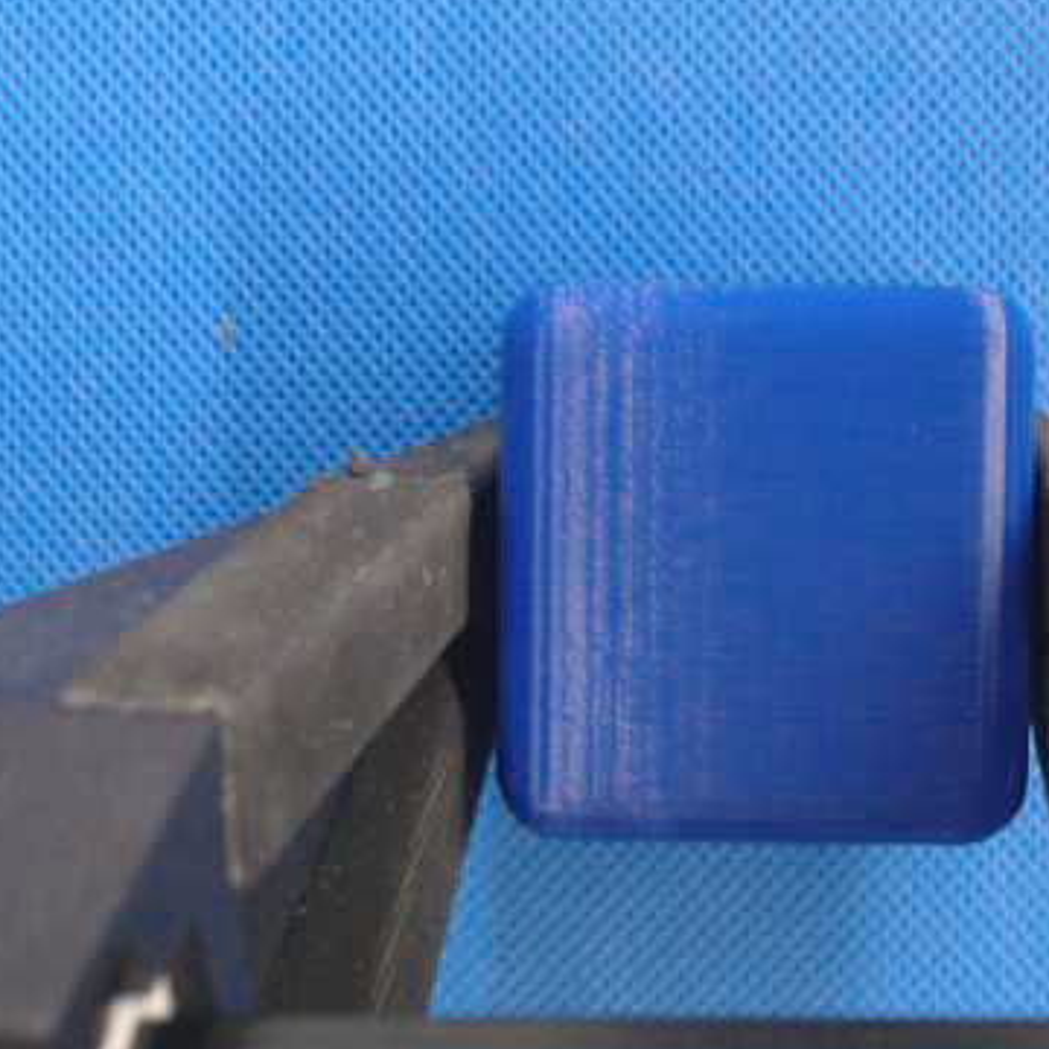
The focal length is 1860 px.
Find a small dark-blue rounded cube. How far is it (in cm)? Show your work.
Location: (764, 560)
Edge pixels: (762, 841), (771, 290)
Size in the image = √((771 - 762)² + (841 - 290)²) = 551 px
Actual size ≈ 3.9 cm
Distance from the camera = focal length · actual size / size in the image = 1860 · 3.9 / 551 = 13.2 cm
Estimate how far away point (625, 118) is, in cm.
17.0
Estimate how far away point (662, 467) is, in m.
0.131
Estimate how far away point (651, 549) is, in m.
0.130
